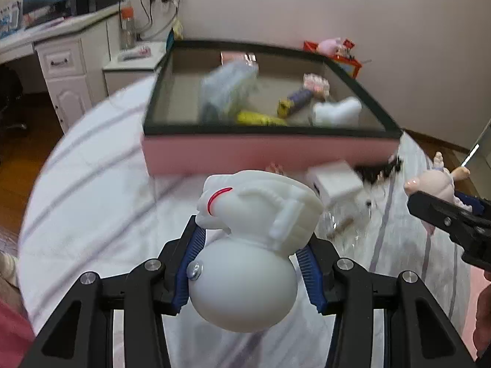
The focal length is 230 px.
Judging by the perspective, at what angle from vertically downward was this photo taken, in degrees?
39
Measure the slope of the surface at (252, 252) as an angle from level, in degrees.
10
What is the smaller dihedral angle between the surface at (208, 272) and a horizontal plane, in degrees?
32
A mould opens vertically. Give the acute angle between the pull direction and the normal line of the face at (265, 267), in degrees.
13
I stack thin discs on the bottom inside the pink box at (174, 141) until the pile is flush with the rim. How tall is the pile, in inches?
2.0
